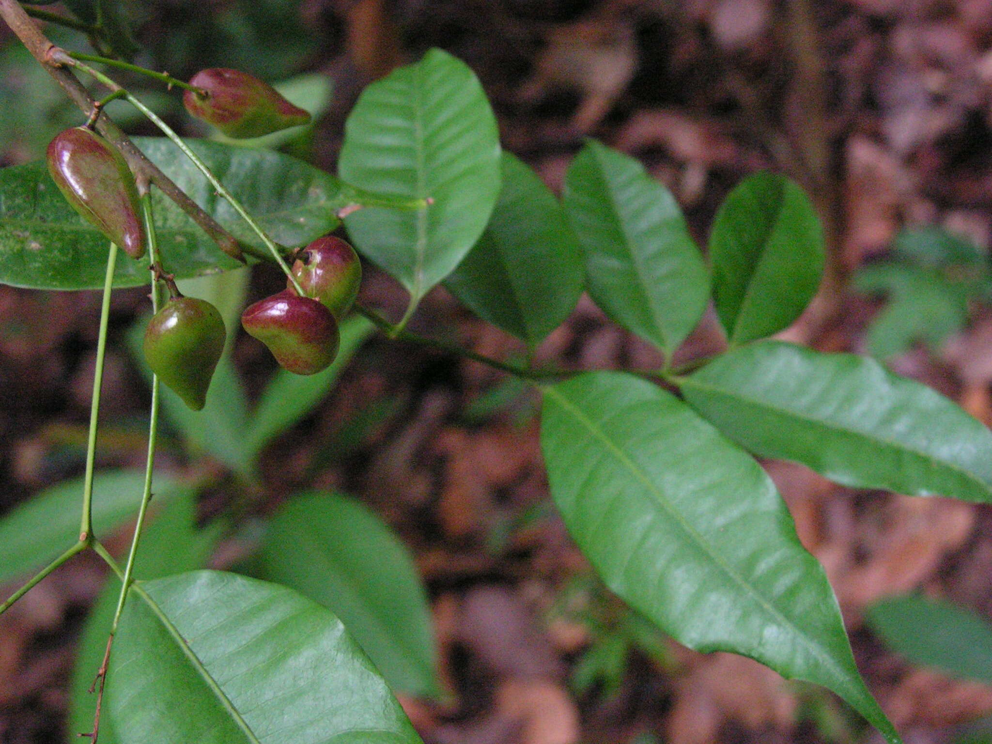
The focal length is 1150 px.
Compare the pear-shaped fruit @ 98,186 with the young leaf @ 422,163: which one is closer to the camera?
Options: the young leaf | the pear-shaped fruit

the pear-shaped fruit

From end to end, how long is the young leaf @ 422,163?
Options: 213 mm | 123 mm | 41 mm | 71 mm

41 mm

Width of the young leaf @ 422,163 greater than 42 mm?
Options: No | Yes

No

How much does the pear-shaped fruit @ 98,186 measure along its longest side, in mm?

17 mm

